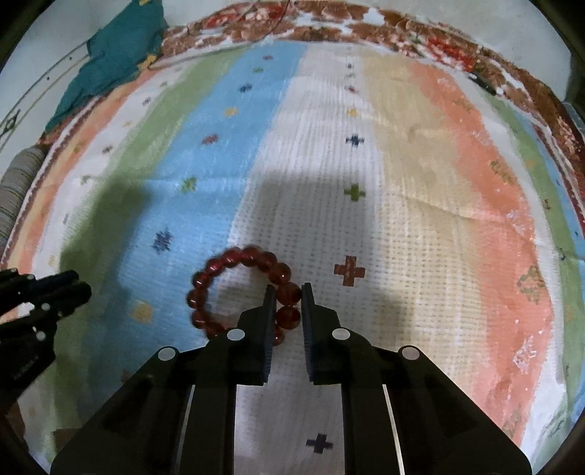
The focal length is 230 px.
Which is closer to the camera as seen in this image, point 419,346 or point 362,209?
point 419,346

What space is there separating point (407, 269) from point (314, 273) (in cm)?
6.3

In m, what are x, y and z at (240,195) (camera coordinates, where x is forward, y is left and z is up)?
(0.169, 0.040, 0.034)

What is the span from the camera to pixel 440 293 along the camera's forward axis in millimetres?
126

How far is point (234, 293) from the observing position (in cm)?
13.8

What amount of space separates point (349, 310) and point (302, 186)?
0.315ft

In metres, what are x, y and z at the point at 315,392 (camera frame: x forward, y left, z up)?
(0.109, -0.014, -0.089)

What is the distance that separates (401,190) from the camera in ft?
0.525

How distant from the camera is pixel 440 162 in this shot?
0.576 feet

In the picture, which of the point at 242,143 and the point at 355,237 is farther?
the point at 242,143

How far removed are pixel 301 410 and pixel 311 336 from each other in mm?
68

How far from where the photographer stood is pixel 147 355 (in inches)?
4.79

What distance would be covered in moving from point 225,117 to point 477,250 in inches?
11.10

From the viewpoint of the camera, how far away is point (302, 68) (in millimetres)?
270

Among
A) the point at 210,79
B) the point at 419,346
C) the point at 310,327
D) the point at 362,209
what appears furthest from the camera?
the point at 210,79

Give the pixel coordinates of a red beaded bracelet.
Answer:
(226, 288)

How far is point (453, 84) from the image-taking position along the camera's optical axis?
26.7 cm

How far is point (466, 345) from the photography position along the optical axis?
0.357ft
